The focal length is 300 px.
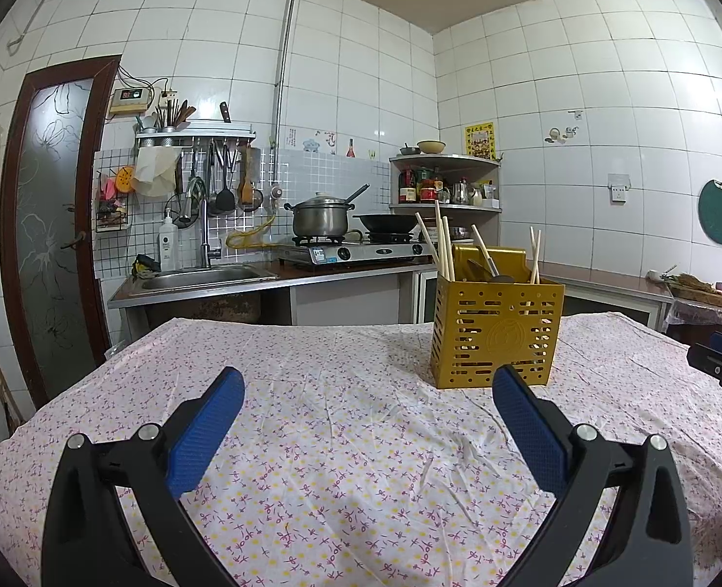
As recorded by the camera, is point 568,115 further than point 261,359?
Yes

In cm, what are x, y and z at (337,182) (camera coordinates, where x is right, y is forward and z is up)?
(-14.1, 167.1, 64.1)

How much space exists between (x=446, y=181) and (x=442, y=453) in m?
2.08

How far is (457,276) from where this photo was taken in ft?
1.25

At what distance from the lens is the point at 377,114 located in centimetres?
174.5

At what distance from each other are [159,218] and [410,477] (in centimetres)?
142.8

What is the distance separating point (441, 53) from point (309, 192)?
1.77m

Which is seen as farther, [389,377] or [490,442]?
[389,377]

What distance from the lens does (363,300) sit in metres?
1.27

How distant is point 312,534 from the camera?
145 millimetres

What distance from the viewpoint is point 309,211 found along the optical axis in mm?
1210

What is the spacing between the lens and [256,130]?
1324mm

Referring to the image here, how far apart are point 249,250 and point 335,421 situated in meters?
1.29

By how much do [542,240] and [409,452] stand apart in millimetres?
1830

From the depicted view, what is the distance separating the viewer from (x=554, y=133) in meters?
1.39

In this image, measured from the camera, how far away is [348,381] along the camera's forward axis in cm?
34.6

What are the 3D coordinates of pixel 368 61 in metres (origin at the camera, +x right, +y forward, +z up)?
(0.046, 1.617, 1.577)

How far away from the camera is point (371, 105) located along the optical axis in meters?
1.71

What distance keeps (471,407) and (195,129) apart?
57.85 inches

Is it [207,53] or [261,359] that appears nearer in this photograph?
[261,359]

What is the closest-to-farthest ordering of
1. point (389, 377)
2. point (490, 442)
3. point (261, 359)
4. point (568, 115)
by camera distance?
1. point (490, 442)
2. point (389, 377)
3. point (261, 359)
4. point (568, 115)

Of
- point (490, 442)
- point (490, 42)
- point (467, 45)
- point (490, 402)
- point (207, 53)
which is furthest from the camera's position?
point (467, 45)

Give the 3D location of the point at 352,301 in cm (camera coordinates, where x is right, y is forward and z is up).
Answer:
(-3.6, 122.7, -3.0)
